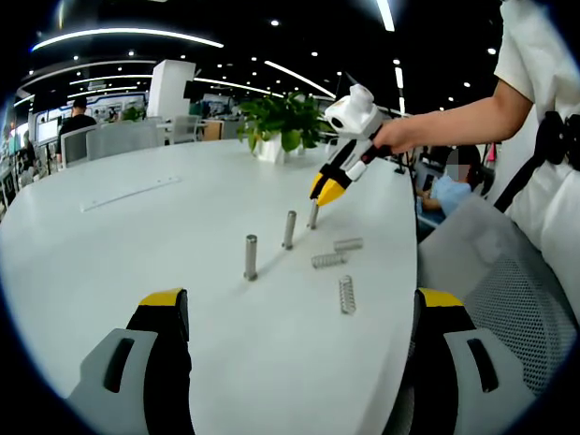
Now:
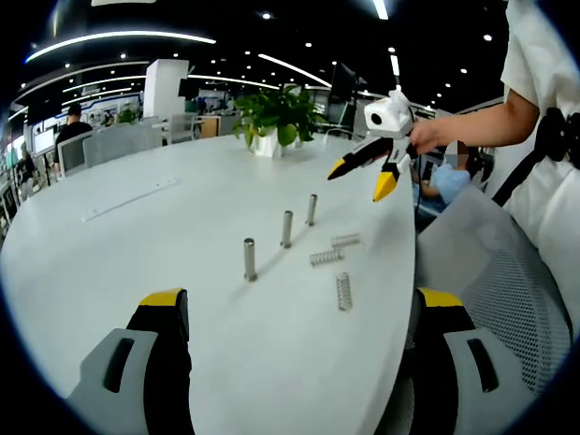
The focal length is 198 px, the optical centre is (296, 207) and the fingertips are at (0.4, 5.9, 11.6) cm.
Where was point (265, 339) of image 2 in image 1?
[265, 340]
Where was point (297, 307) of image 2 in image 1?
[299, 308]
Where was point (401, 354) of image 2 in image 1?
[405, 359]
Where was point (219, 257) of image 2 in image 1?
[219, 255]
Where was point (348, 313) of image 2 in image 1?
[351, 316]
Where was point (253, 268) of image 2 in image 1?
[253, 267]
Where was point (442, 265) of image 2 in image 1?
[443, 272]
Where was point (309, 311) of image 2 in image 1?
[311, 313]
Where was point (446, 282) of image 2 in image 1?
[448, 287]
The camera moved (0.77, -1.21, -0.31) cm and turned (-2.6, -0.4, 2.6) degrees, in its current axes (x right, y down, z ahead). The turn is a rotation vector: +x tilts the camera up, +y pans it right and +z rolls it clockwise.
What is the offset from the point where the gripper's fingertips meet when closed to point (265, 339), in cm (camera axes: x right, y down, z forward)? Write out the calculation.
In image 1: (265, 340)
Lens distortion: too large to triangulate
Estimated depth: about 16.1 cm
Right of the camera: about -3.1 cm
Down from the camera: about 12.9 cm
Offset = (right, down, depth) - fingertips = (-3.1, 12.9, 16.1) - (0.4, 5.9, 11.6) = (-3.5, 7.0, 4.5) cm
Is that point where the fingertips would close? no
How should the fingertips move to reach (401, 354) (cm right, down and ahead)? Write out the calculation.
In image 1: (405, 359)
Lens distortion: noticeable, but triangulation still works here
Without the rotation = (405, 359) rotated by (2.6, 0.4, -2.6) degrees = (410, 341)
Shift in y = 341 - 354 = -13 px
Pixels from centre = 341 - 207 = 134 px
Depth = (focal length * move down - pixels from centre * move ahead) / shift = (198 * (-1.21) - 134 * (-0.31)) / (-13) = (-239.58 - (-41.54)) / (-13) = -198.04 / (-13) = 15.2 cm
Right of the camera: about 11.8 cm
Down from the camera: about 16.5 cm
Offset = (right, down, depth) - fingertips = (11.8, 16.5, 15.2) - (0.4, 5.9, 11.6) = (11.4, 10.6, 3.6) cm
Is that point where the fingertips would close? no
